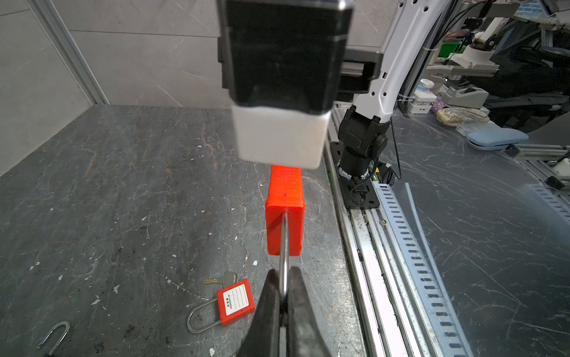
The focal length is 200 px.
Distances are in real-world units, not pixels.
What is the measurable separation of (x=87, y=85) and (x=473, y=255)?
1060 millimetres

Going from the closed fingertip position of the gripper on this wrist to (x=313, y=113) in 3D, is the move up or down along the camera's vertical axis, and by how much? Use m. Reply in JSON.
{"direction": "up", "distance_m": 0.065}

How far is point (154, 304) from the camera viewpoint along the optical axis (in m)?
0.28

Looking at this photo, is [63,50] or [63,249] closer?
[63,249]

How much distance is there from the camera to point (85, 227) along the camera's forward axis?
0.35m

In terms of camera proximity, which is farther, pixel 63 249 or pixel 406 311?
pixel 63 249

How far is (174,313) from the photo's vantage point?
276 millimetres

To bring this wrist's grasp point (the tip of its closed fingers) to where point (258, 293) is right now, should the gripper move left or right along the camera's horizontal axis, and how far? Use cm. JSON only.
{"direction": "left", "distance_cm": 3.8}

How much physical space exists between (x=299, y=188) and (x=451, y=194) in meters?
0.49

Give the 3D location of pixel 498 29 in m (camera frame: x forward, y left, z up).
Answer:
(0.868, -0.933, 0.565)

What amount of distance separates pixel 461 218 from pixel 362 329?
0.981 ft

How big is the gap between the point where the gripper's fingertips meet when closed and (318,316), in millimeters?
242

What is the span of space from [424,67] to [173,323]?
82.4 cm

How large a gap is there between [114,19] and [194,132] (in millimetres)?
357

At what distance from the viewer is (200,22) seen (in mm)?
557

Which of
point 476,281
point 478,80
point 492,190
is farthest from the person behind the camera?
point 478,80

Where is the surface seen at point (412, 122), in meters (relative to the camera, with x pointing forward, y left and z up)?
(0.640, -0.412, 0.138)

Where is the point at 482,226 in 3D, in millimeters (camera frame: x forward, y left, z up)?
(390, -387, -105)

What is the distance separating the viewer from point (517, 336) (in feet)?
0.90

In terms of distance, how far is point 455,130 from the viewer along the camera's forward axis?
618 mm

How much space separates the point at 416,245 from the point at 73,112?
934 millimetres

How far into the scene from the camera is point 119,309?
27.6cm

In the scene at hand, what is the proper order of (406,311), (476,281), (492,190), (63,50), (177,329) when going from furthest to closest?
(63,50)
(492,190)
(476,281)
(406,311)
(177,329)

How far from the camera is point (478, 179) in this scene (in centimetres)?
47.7

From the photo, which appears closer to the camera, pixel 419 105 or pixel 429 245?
pixel 429 245

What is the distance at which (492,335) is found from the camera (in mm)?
274

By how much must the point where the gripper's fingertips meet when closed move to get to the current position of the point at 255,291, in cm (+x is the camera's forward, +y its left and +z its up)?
(20.5, 4.2, -12.1)
